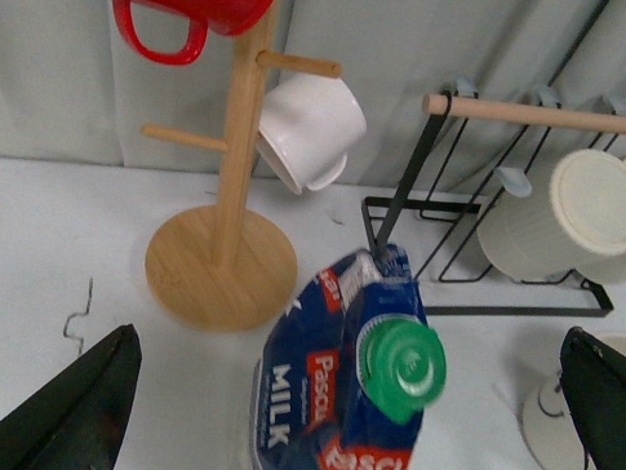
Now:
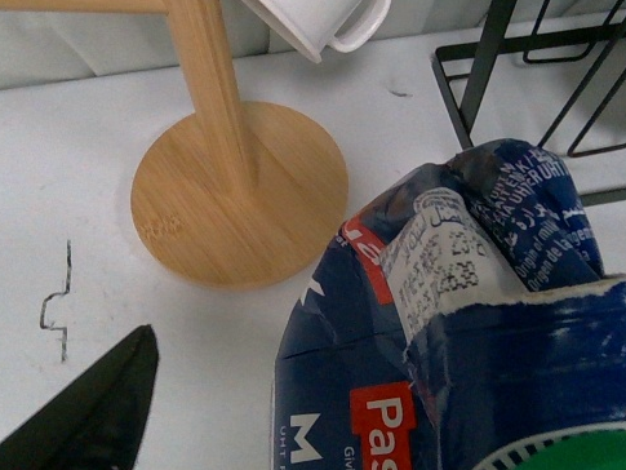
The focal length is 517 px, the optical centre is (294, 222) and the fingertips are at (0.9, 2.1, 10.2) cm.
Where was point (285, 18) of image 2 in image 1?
[289, 168]
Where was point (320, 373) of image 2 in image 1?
[293, 347]
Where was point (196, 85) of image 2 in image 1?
[225, 195]
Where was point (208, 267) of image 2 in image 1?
[195, 311]
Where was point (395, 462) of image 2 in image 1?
[327, 384]
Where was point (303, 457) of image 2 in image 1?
[279, 387]
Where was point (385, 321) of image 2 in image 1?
[331, 319]
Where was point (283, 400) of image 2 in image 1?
[269, 362]
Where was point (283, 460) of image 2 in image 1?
[267, 390]
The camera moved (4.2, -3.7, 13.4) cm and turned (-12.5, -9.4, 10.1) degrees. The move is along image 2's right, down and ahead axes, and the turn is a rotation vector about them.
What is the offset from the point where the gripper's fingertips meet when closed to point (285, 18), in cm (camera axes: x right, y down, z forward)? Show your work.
In image 1: (289, 168)
Lens distortion: small
Corrected for the turn = (289, 168) rotated by (12.5, 9.4, -10.1) degrees = (356, 43)
Disparity in x = 356 − 285 = 71 px
Pixels from centre = 356 − 294 = 62 px
Depth = (focal length × move right − pixels from centre × move ahead) / disparity = (517 × 4.2 − 62 × 13.4) / 71 = (2171.4 − 830.8) / 71 = 1340.6 / 71 = 18.9 cm
Right of the camera = (x − centre x) × depth / focal length = (285 − 294) × 18.9 / 517 = -0.3 cm
Down from the camera = (y − centre y) × depth / focal length = (18 − 222) × 18.9 / 517 = -7.5 cm
From the fingertips = (right, down, depth) − fingertips = (-0.3, -7.5, 18.9) − (0.9, 2.1, 10.2) = (-1.2, -9.6, 8.7) cm
Would the fingertips close on that exact spot? no
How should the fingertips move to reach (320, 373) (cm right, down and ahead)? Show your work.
In image 1: (293, 347)
Lens distortion: small
Corrected for the turn = (293, 347) rotated by (12.5, 9.4, -10.1) degrees = (389, 224)
Disparity in y = 224 − 373 = -149 px
Pixels from centre = 224 − 222 = 2 px
Depth = (focal length × move down − pixels from centre × move ahead) / disparity = (517 × (-3.7) − 2 × 13.4) / (-149) = (-1912.9 − 26.8) / (-149) = -1939.7 / (-149) = 13.0 cm
Right of the camera = (x − centre x) × depth / focal length = (320 − 294) × 13.0 / 517 = 0.7 cm
Down from the camera = (y − centre y) × depth / focal length = (373 − 222) × 13.0 / 517 = 3.8 cm
From the fingertips = (right, down, depth) − fingertips = (0.7, 3.8, 13.0) − (0.9, 2.1, 10.2) = (-0.2, 1.7, 2.8) cm
Would the fingertips close on that exact spot? no
